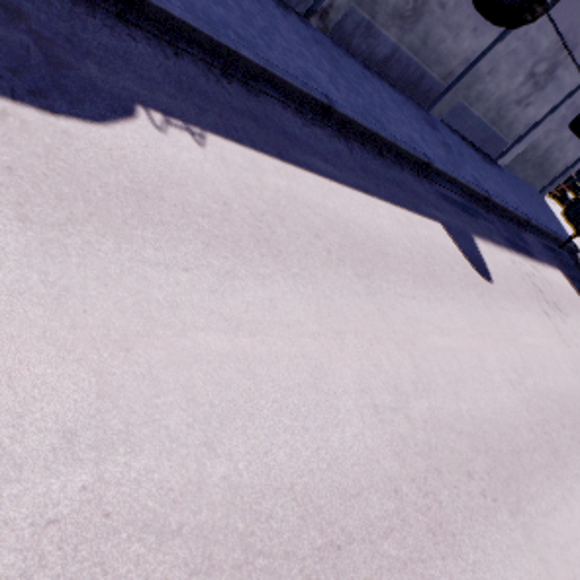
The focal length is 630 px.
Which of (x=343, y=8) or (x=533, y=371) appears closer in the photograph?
(x=533, y=371)

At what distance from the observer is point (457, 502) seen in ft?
21.6

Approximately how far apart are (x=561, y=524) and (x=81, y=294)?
23.3 feet

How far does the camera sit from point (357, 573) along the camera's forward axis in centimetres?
473

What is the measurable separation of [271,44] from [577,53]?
1855cm

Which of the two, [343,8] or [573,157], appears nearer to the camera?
[343,8]

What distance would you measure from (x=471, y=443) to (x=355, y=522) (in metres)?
3.26

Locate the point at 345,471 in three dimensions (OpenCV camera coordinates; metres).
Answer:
(0.52, 1.67, 5.54)

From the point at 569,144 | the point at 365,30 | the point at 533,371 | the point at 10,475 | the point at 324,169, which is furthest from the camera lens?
the point at 569,144

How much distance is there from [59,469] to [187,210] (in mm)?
3604

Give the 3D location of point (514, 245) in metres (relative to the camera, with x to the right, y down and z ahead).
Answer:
(7.32, -1.32, 20.31)

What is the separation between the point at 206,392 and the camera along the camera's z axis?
4.95m

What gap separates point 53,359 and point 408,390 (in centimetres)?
465

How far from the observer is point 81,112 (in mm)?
6511

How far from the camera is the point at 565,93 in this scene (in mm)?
28441

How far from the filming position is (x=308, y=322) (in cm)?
694

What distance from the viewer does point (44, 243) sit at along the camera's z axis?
4.83m

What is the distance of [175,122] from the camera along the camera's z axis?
26.0ft

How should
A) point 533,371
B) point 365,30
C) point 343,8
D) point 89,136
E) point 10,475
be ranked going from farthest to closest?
point 365,30
point 343,8
point 533,371
point 89,136
point 10,475

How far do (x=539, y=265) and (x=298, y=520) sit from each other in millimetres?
19143

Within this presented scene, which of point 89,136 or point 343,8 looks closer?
point 89,136

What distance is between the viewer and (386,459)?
6170mm

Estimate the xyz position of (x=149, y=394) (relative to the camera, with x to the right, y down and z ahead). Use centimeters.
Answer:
(-100, 78, 451)
